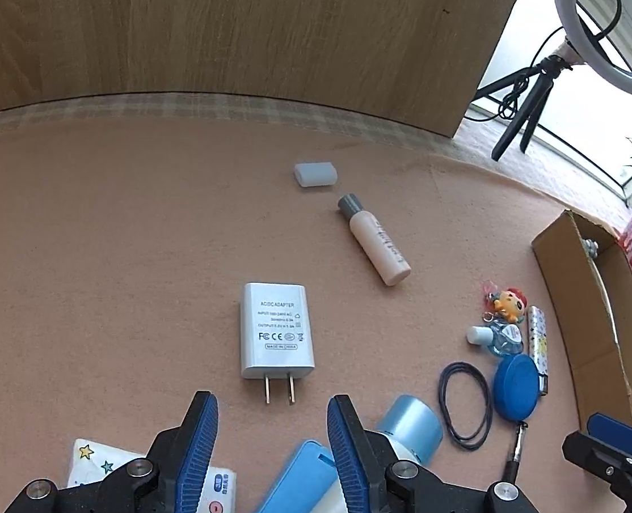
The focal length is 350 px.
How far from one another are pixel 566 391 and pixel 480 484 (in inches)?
5.91

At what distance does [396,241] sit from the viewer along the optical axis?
26.5 cm

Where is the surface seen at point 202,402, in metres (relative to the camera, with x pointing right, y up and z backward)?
(-0.035, -0.046, -0.099)

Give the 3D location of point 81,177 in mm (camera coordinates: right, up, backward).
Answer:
(-167, 64, -208)

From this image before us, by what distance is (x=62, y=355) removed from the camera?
14.3 centimetres

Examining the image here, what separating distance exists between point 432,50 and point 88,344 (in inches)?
16.01

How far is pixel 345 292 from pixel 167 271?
0.111 meters

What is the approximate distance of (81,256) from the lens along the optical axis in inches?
6.97

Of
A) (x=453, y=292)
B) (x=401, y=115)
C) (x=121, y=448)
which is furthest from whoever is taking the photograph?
(x=401, y=115)

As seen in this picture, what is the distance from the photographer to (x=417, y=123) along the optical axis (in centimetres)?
38.9

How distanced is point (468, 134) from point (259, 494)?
0.495m

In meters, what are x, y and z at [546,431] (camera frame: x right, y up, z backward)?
(0.201, -0.134, -0.220)

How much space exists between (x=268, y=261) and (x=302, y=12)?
0.240 meters

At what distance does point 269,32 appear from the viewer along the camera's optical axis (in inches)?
10.87

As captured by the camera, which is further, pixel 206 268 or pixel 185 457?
pixel 206 268

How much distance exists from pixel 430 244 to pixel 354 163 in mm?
95

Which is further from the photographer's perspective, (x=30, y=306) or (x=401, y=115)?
(x=401, y=115)

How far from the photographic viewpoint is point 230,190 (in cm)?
24.0

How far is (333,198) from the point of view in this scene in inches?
10.55

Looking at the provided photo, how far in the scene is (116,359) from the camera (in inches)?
6.04

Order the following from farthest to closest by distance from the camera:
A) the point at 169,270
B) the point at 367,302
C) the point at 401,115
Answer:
the point at 401,115
the point at 367,302
the point at 169,270

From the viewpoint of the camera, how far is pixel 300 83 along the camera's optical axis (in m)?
0.324

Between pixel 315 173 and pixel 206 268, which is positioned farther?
pixel 315 173
